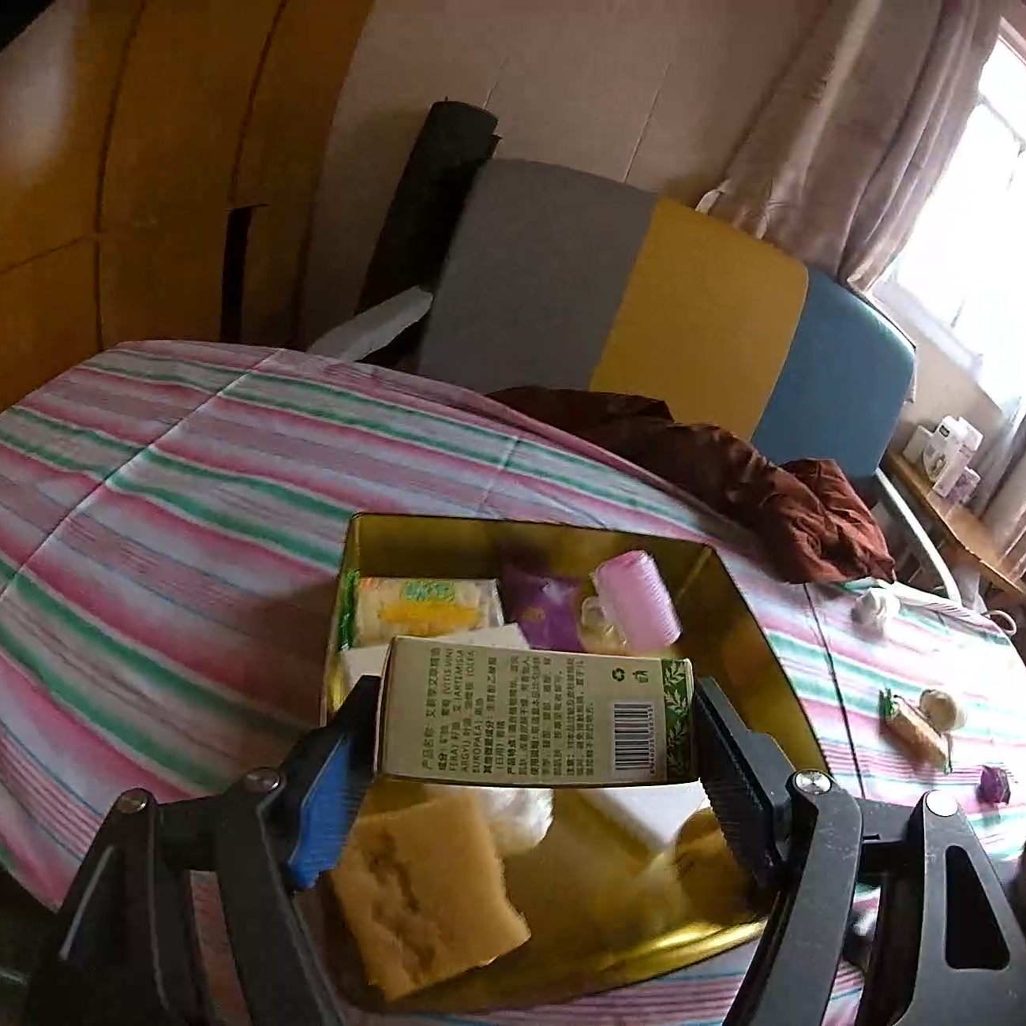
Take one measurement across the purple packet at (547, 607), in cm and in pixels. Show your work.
True size ~ 5.0 cm
Edges: (503, 607), (578, 607)
Size in the image = 578 - 503 = 75 px
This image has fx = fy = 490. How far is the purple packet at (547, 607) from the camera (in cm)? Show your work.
Distance from the camera = focal length * true size / size in the image = 490 * 5.0 / 75 = 32.7 cm
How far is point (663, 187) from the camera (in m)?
0.918
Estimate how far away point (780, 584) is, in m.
0.459
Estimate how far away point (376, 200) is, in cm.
99.8
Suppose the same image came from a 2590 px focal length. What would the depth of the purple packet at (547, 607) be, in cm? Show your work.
Distance from the camera = focal length * true size / size in the image = 2590 * 5.0 / 75 = 172.7 cm
